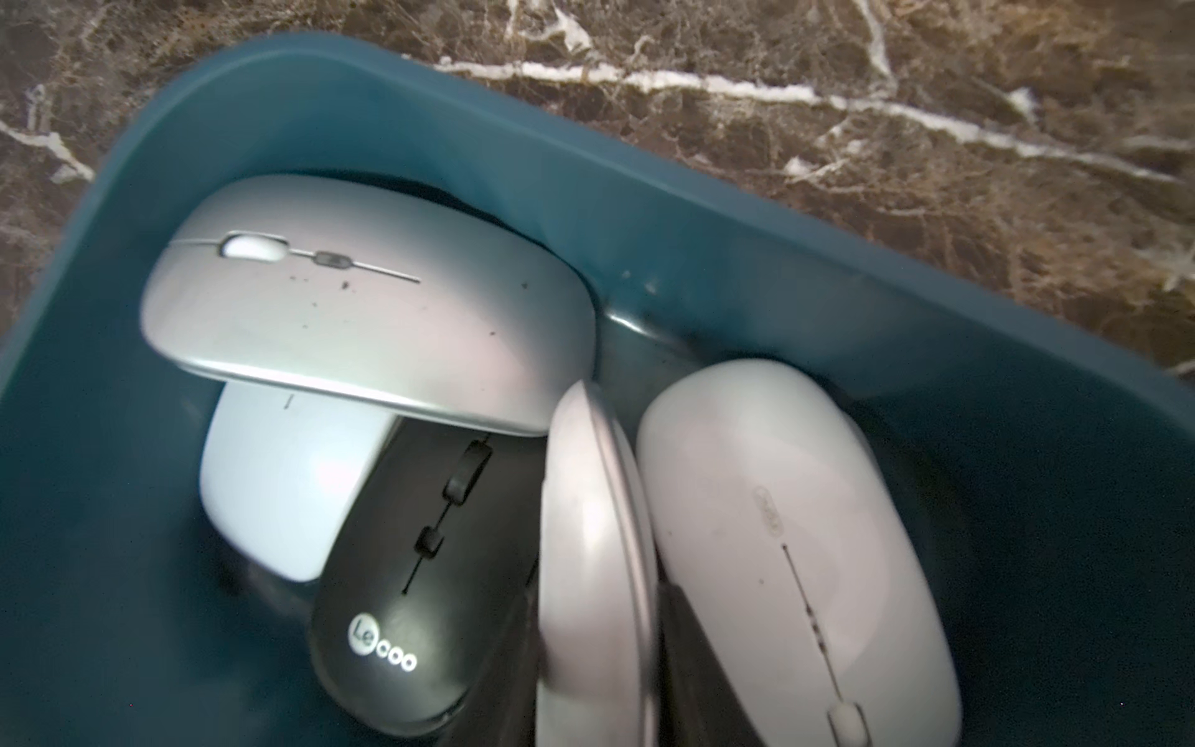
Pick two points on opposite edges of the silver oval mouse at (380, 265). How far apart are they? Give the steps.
True span ≈ 5.2 cm
Edges: (355, 397), (395, 192)
Apparent span = sqrt((395 - 355)^2 + (397 - 192)^2) = 209 px
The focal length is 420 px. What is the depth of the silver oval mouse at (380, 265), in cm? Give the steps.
Depth = focal length * true span / apparent span = 420 * 5.2 / 209 = 10.4 cm
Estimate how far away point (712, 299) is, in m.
0.108
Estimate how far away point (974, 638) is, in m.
0.114
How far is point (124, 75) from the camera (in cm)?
18.7
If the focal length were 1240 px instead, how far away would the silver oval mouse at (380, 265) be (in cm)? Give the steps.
Depth = focal length * true span / apparent span = 1240 * 5.2 / 209 = 30.9 cm
